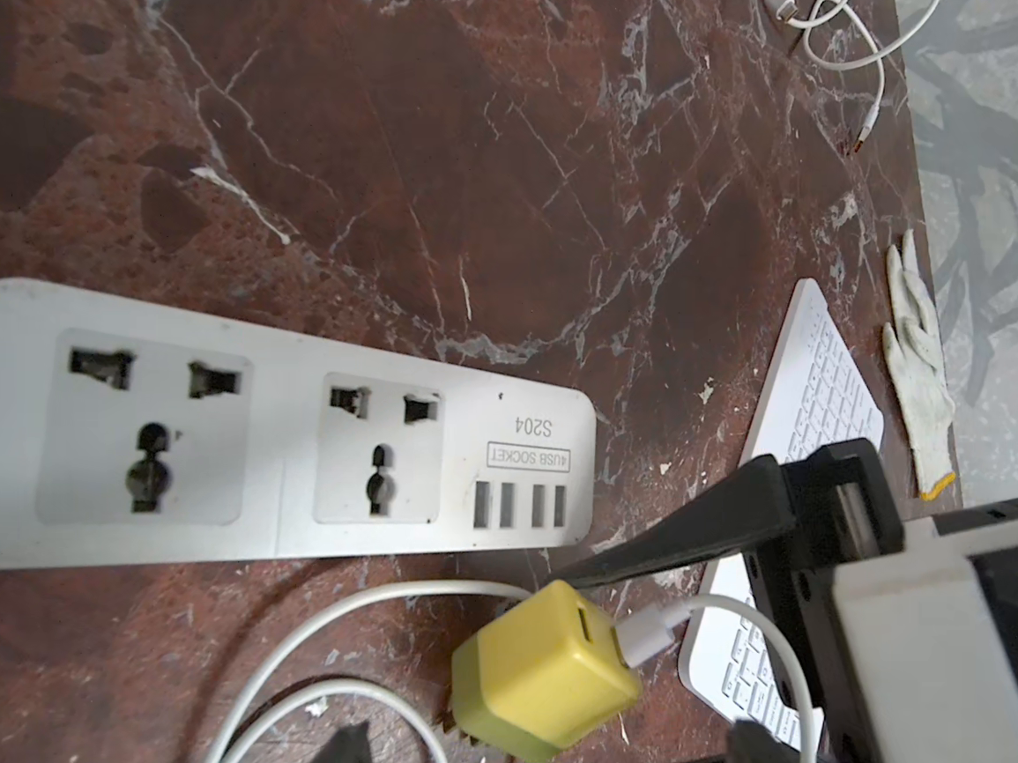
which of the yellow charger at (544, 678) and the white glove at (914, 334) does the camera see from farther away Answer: The white glove
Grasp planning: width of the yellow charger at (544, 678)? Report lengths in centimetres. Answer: 5.3 centimetres
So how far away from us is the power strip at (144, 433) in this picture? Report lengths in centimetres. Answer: 11.9 centimetres
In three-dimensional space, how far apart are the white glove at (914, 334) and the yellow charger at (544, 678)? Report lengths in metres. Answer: 0.462 metres
